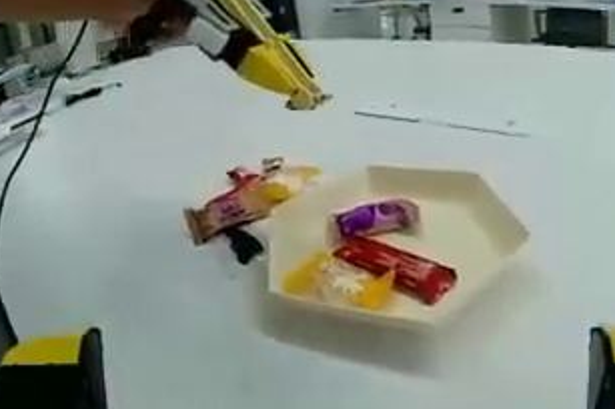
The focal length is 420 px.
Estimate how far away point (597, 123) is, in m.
0.540
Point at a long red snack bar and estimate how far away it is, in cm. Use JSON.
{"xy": [423, 277], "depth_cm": 29.5}
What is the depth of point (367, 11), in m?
3.437
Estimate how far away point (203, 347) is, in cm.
27.0
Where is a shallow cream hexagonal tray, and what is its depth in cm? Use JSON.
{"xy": [471, 233], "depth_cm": 35.4}
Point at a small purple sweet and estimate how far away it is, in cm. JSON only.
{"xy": [391, 213], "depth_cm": 36.9}
